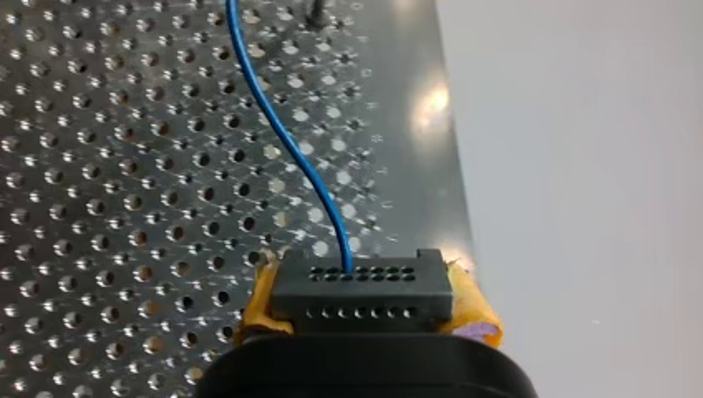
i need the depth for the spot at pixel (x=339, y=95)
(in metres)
Approximately 0.297 metres.
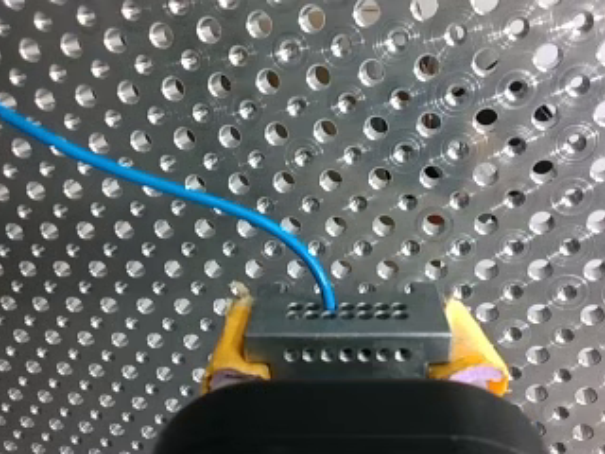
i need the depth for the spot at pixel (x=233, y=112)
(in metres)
Approximately 0.230 metres.
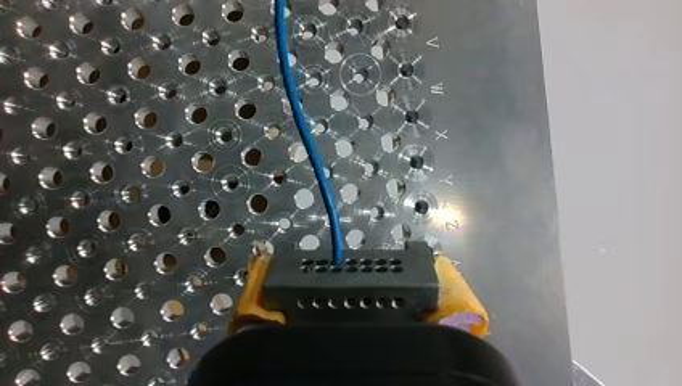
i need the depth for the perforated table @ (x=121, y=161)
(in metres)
Approximately 0.198 metres.
